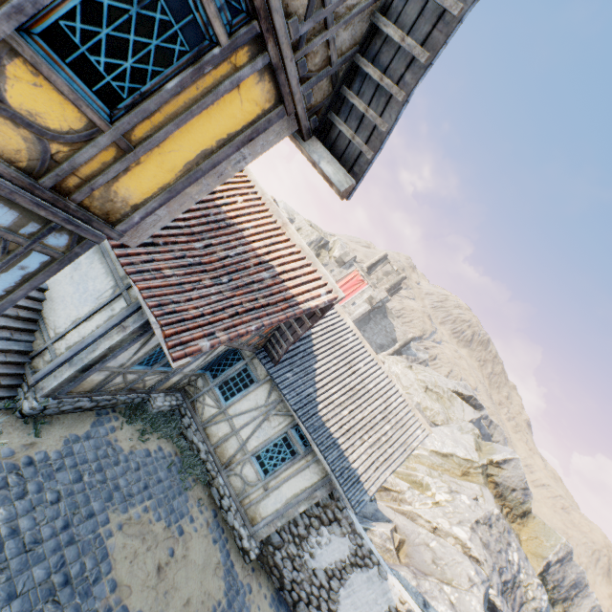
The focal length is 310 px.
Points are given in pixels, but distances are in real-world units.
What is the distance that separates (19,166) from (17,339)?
173 inches

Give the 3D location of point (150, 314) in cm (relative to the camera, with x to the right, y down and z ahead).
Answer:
(-268, 14, 527)

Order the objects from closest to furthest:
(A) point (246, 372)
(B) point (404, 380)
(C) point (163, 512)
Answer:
(C) point (163, 512) < (A) point (246, 372) < (B) point (404, 380)

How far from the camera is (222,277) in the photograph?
640 centimetres

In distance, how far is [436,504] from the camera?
62.4ft

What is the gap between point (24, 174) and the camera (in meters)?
2.98

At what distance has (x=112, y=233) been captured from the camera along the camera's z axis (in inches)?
159

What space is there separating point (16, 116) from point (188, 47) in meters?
1.63

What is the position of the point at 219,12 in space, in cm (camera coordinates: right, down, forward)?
(-80, -271, 283)

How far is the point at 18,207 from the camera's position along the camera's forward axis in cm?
313

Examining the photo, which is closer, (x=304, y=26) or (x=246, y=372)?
(x=304, y=26)

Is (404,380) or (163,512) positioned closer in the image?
(163,512)

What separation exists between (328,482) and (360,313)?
1392 inches

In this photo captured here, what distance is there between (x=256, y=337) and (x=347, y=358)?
3721mm

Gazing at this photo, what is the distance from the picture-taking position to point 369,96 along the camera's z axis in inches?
156

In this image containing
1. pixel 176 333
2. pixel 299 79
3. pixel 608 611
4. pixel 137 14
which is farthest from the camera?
pixel 608 611

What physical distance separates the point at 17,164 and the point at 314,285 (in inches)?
202

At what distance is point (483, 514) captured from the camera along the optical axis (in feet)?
61.4

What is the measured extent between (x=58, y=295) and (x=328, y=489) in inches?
324

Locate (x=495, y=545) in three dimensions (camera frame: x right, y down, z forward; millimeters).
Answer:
(11175, 14103, 18016)

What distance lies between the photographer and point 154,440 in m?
8.35

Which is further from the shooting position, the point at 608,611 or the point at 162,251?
the point at 608,611

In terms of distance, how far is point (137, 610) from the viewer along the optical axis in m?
5.43
